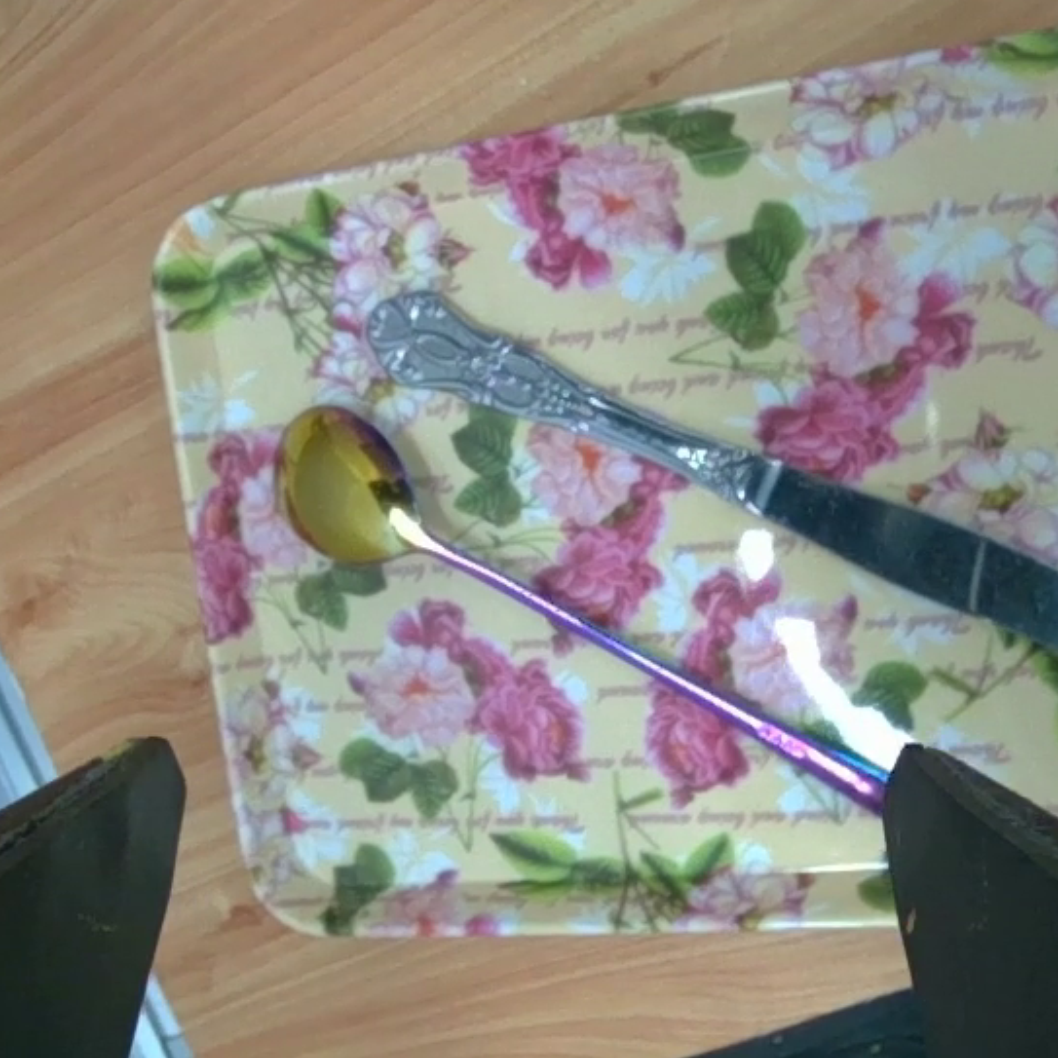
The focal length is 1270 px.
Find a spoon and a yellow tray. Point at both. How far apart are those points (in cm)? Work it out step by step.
Spoon: pixel (341, 476), depth ≈ 35.3 cm
Yellow tray: pixel (949, 271), depth ≈ 31.2 cm
Offset in the image plane ≈ 16.3 cm
Depth offset = 35.3 − 31.2 = 4.1 cm
Total distance = √(offset in the image plane² + depth offset²) = √(16.3² + 4.1²) = 16.8 cm
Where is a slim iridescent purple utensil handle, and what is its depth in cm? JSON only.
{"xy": [827, 762], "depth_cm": 33.9}
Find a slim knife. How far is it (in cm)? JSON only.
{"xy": [949, 564], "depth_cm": 32.1}
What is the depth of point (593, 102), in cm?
33.3
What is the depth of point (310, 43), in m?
0.351
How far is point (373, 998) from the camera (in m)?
0.394
